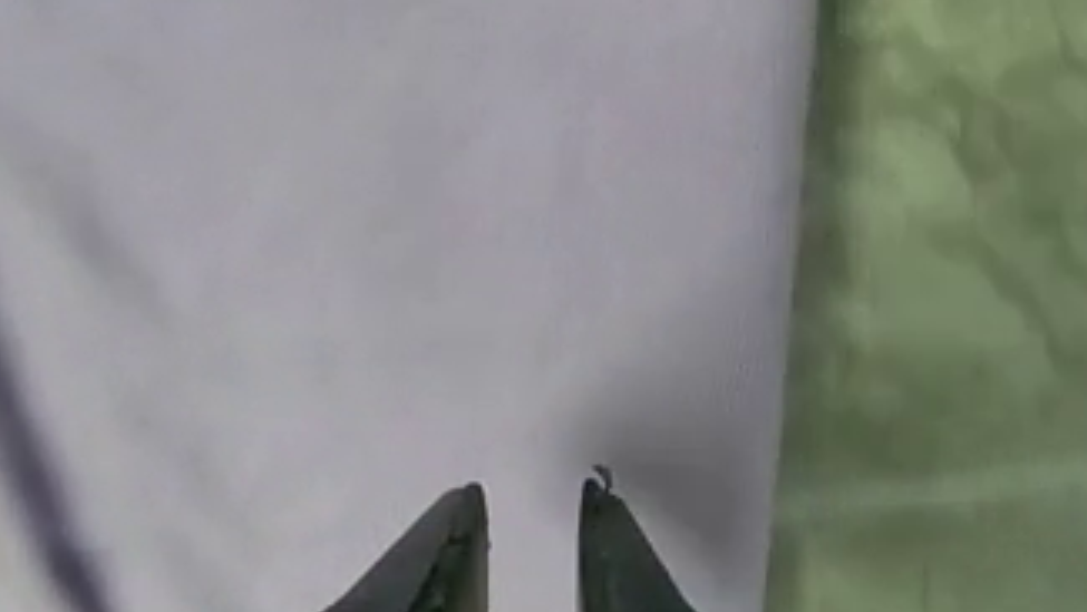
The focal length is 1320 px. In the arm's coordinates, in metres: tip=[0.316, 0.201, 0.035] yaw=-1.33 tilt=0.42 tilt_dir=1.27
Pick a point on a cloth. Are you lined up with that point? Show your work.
Cloth: pixel (142, 61)
Spot straight below the gripper: (588, 419)
Offset right in the picture ≈ -0.055 m
Offset up in the picture ≈ 0.039 m
Picture right, in the arm's axes = (cos(yaw), sin(yaw)) = (cos(-1.33), sin(-1.33)) = (0.238, -0.971)
Picture up, in the arm's axes = (-sin(yaw), cos(yaw)) = (0.971, 0.238)
Move = offset right * picture right + offset up * picture up = -0.055 * (0.238, -0.971) + 0.039 * (0.971, 0.238) = (0.025, 0.063) m
Target = tip + move = (0.316, 0.201) + (0.025, 0.063) = (0.341, 0.264) m
Length of the move = sqrt(0.025^2 + 0.063^2) = 0.068 m
Lined up (within 0.02 m)? 0.068 >= 0.02, so no
